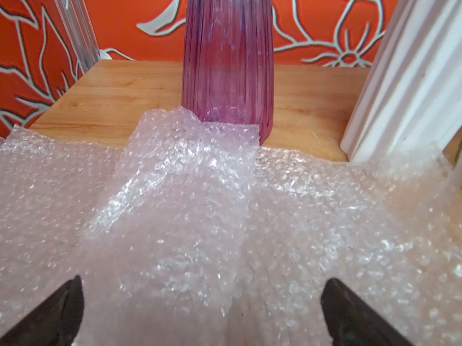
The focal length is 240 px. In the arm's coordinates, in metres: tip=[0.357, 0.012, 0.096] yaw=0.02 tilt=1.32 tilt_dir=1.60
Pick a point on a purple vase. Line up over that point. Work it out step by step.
Purple vase: at (227, 62)
Where the gripper would land: (209, 338)
Error right in the image ≈ 0.022 m
Error up in the image ≈ 0.162 m
Image right, in the arm's axes = (cos(yaw), sin(yaw)) = (cos(0.02), sin(0.02)) = (1.000, 0.020)
Image up, in the arm's axes = (-sin(yaw), cos(yaw)) = (-0.020, 1.000)
Move = error right × image right + error up × image up = 0.022 × (1.000, 0.020) + 0.162 × (-0.020, 1.000) = (0.019, 0.162) m
Goal = tip + move = (0.357, 0.012) + (0.019, 0.162) = (0.376, 0.174) m
Length of the move = √(0.019² + 0.162²) = 0.163 m
Lined up already (within 0.02 m)? 0.163 ≥ 0.02, so no
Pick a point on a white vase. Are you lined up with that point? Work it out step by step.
White vase: at (440, 62)
Where the gripper would land: (209, 338)
Error right in the image ≈ 0.168 m
Error up in the image ≈ 0.126 m
Image right, in the arm's axes = (cos(yaw), sin(yaw)) = (cos(0.02), sin(0.02)) = (1.000, 0.020)
Image up, in the arm's axes = (-sin(yaw), cos(yaw)) = (-0.020, 1.000)
Move = error right × image right + error up × image up = 0.168 × (1.000, 0.020) + 0.126 × (-0.020, 1.000) = (0.165, 0.129) m
Goal = tip + move = (0.357, 0.012) + (0.165, 0.129) = (0.522, 0.141) m
Length of the move = √(0.165² + 0.129²) = 0.209 m
Lined up (within 0.02 m)? 0.209 ≥ 0.02, so no
